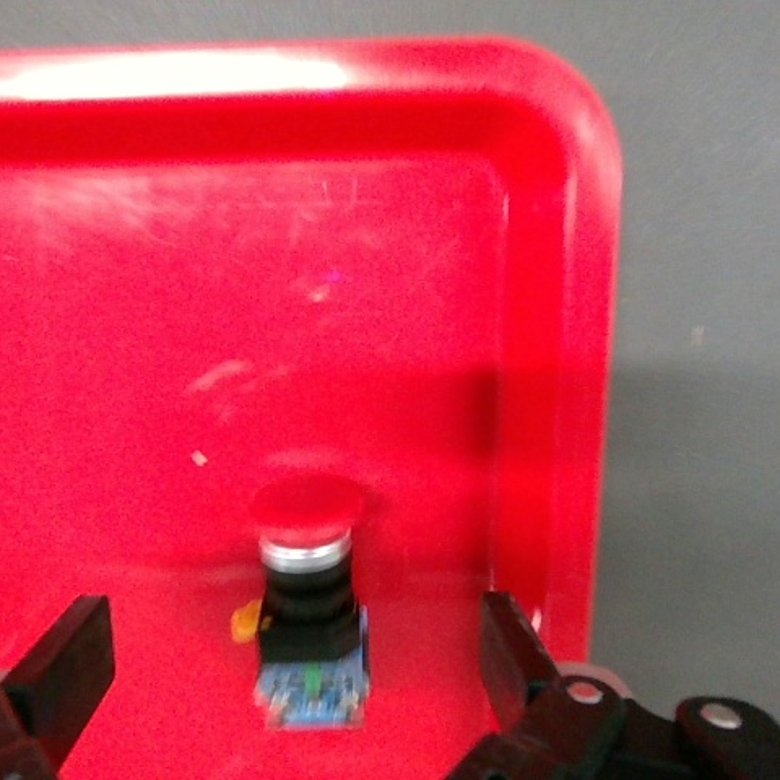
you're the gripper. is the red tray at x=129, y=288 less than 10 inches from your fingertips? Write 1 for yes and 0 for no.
1
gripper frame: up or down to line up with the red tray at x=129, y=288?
up
